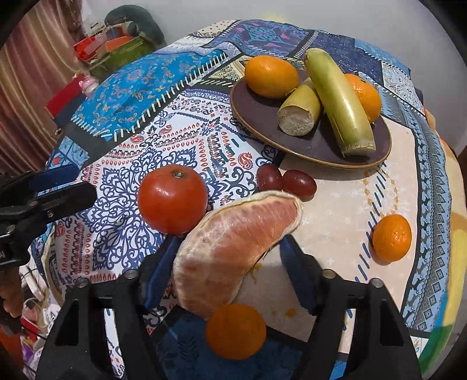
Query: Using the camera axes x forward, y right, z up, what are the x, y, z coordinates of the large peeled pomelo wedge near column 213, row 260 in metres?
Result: (0.094, -0.008, -0.037)
